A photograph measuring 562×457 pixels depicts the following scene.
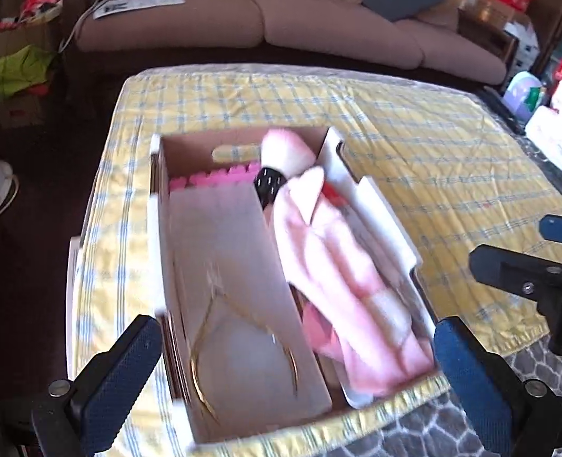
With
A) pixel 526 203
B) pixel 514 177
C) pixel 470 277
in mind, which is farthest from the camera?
pixel 514 177

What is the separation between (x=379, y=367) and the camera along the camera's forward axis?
17.8 cm

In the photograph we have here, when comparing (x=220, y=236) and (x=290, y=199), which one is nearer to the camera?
(x=220, y=236)

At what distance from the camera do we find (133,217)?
0.279m

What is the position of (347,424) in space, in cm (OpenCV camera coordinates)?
(4.5, 13.8, 19.5)

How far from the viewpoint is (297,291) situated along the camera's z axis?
21.2 centimetres

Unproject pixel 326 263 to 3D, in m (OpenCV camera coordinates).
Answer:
(0.029, 0.022, 0.207)

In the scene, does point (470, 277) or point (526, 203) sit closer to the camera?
point (470, 277)

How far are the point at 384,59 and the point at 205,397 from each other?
119.7 cm

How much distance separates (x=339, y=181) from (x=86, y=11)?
3.341 ft

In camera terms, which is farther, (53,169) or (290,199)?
(53,169)

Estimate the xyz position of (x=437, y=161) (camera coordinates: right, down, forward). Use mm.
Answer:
(228, -98, 431)

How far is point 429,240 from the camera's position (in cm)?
31.9

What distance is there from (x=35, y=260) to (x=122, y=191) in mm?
603

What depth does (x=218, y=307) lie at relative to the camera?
7.58 inches

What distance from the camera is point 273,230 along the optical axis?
0.242m

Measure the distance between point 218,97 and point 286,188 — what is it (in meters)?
0.242

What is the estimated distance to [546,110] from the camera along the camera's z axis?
54.2 cm

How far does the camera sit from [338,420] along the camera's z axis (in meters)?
0.196

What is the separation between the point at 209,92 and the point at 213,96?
0.014m

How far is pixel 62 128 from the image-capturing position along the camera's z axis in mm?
959

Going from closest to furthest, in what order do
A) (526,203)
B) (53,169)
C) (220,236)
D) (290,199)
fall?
(220,236) → (290,199) → (526,203) → (53,169)

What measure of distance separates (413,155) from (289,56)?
2.439 ft
